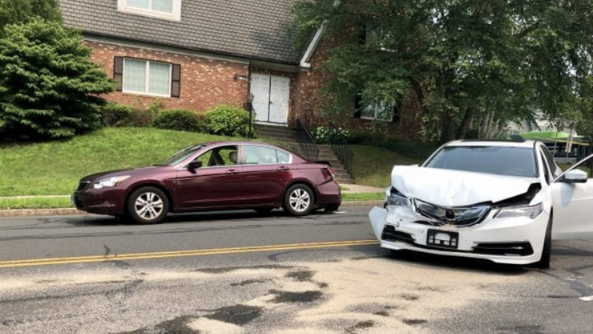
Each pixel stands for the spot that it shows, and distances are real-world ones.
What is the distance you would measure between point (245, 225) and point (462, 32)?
13254 millimetres

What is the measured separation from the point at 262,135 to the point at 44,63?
26.5ft

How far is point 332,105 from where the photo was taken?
23.5 meters

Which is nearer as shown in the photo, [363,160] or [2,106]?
[2,106]

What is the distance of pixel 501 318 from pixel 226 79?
21.0 meters

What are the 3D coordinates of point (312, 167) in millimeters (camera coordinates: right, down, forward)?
(344, 10, 12595)

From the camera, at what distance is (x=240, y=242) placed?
8.67 metres

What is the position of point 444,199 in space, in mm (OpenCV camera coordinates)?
(1696, 370, 6836)

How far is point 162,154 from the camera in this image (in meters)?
18.8

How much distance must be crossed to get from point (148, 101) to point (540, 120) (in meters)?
16.6

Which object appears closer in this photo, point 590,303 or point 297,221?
point 590,303

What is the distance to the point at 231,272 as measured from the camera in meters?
6.74

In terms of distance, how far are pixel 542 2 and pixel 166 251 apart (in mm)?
19020

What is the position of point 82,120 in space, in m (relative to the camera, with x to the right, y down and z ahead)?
(-6.83, -1.48, 20.08)

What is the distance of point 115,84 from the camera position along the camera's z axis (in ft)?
68.6

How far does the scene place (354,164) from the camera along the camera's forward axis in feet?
72.4

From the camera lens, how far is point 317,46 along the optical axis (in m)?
26.0

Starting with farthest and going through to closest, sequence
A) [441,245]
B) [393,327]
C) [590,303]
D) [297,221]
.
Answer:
[297,221] → [441,245] → [590,303] → [393,327]

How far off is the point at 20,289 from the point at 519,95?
19125 mm

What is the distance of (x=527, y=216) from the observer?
6.68 metres

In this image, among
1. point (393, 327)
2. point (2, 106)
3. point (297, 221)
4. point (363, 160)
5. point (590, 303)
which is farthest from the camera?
point (363, 160)

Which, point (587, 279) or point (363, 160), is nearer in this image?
point (587, 279)

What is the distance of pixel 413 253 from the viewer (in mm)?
7820
